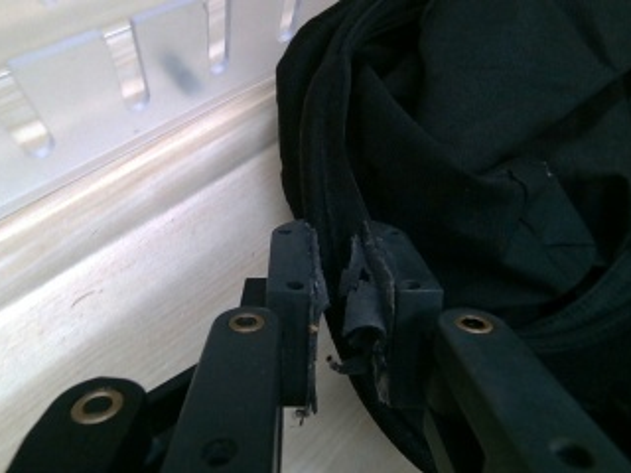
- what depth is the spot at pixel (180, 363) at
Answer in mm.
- 157 mm
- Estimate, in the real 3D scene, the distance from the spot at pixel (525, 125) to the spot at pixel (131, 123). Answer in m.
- 0.161 m
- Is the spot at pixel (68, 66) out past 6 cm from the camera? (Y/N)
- Y
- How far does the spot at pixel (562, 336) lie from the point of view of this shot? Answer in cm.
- 16.6 cm
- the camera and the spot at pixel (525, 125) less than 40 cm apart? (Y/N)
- Y
